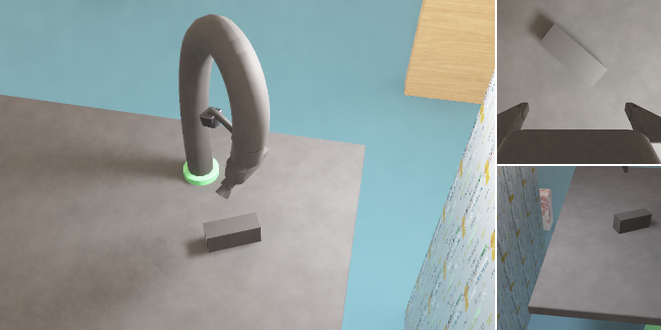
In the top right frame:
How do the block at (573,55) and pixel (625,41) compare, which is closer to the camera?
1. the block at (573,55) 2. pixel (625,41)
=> 1.
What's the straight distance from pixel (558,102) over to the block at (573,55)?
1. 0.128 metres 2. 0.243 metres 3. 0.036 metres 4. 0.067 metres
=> 1.
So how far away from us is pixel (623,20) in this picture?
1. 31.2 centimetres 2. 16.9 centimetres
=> 1.
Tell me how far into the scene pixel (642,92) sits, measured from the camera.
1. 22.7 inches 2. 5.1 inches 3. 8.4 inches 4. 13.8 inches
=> 4.
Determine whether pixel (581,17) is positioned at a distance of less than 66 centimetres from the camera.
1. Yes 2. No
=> 1.
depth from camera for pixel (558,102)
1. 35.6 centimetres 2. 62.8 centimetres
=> 1.
